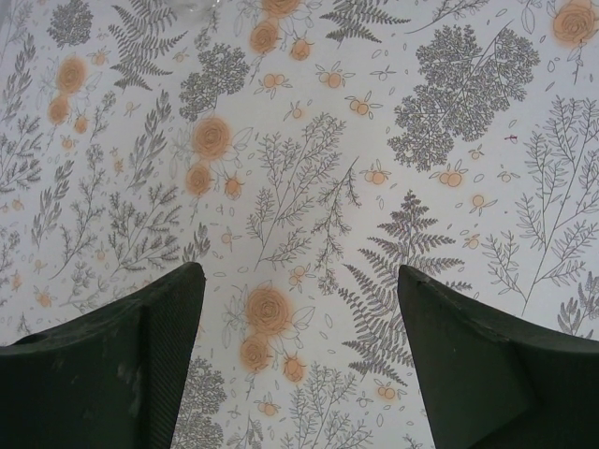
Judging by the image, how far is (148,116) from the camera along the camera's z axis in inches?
14.77

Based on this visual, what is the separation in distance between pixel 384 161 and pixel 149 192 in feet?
0.768

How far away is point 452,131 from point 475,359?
0.821 ft

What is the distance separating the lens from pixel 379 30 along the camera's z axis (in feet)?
1.021

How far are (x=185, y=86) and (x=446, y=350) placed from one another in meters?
0.350

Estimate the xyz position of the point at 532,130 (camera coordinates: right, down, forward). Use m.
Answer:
(0.180, -0.072, 0.277)

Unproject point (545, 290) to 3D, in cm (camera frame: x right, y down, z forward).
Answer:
(18.7, 4.9, 27.3)

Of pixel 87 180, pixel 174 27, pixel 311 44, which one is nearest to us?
pixel 311 44

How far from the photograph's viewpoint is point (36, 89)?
1.377 ft

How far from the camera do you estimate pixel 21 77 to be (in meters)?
0.426

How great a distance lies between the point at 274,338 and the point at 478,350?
26.8 cm

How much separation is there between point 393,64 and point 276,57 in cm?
10.6

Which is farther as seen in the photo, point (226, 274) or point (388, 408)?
point (226, 274)

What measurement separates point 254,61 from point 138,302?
0.992ft

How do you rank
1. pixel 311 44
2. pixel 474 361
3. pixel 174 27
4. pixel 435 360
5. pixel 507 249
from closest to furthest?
pixel 474 361, pixel 435 360, pixel 507 249, pixel 311 44, pixel 174 27

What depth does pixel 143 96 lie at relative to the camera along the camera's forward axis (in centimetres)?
37.8

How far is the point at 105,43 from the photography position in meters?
0.393

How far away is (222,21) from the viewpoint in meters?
0.354

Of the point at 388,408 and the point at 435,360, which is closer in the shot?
the point at 435,360

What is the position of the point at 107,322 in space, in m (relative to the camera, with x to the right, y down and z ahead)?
(-0.043, 0.022, 0.084)

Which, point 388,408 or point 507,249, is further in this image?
point 388,408

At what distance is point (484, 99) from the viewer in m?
0.287

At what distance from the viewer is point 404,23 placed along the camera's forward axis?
30.5 centimetres
